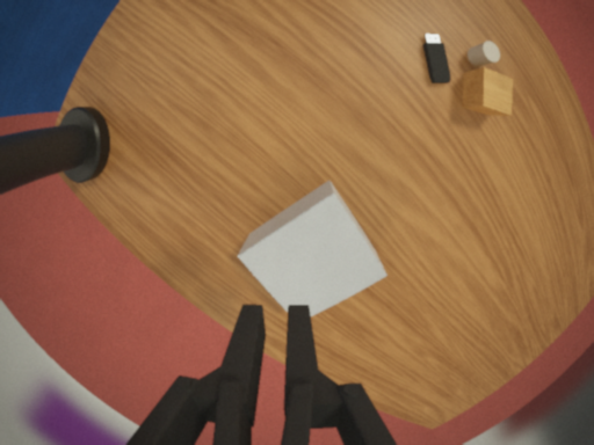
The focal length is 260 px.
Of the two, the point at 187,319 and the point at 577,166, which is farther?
the point at 187,319

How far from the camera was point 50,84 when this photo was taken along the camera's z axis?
254 mm

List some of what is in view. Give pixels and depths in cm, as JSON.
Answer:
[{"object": "box", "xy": [312, 253], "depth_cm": 20.4}, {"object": "cap", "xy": [484, 53], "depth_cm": 15.3}, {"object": "plug", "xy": [436, 59], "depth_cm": 17.7}, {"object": "cube", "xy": [487, 92], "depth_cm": 15.9}]

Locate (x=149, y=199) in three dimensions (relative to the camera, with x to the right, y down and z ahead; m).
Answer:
(-0.160, -0.024, 0.249)

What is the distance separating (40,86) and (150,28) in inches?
11.29

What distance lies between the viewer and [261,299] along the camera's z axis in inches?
11.17

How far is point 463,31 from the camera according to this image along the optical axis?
169 millimetres

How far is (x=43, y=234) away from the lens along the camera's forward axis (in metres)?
1.368

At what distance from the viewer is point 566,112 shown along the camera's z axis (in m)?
0.177

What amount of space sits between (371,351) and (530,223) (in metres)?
0.270

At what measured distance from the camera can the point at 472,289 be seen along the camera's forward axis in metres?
0.268

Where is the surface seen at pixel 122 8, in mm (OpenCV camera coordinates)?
(-195, -239, 170)

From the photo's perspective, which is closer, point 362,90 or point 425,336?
point 362,90

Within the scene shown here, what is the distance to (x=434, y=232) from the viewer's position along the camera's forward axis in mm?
244

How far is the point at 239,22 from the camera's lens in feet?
0.602

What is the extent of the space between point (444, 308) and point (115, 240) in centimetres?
166.9

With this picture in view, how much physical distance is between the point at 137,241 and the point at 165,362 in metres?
2.012
